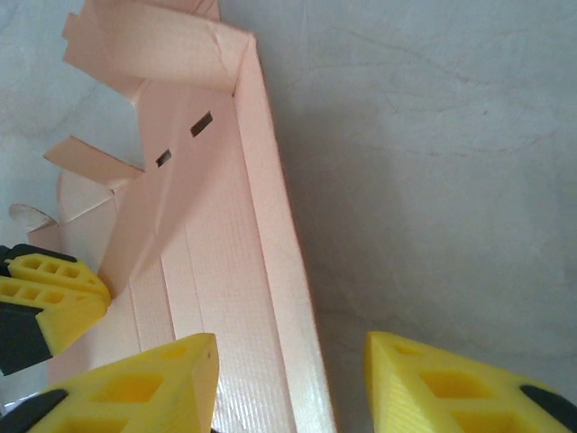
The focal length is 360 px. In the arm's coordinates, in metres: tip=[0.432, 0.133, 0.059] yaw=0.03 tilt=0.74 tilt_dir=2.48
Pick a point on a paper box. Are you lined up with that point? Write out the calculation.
Paper box: at (159, 227)
Where the gripper would land, going straight down: (364, 308)
Gap right in the image: about -0.125 m
Gap up in the image: about 0.029 m
Image right, in the arm's axes = (cos(yaw), sin(yaw)) = (cos(0.03), sin(0.03)) = (1.000, 0.030)
Image up, in the arm's axes = (-sin(yaw), cos(yaw)) = (-0.030, 1.000)
Move = gap right * image right + gap up * image up = -0.125 * (1.000, 0.030) + 0.029 * (-0.030, 1.000) = (-0.126, 0.025) m
Target = tip + move = (0.432, 0.133) + (-0.126, 0.025) = (0.306, 0.158) m
Length of the move = sqrt((-0.126)^2 + 0.025^2) = 0.128 m
Lined up (within 0.02 m)? 0.128 >= 0.02, so no
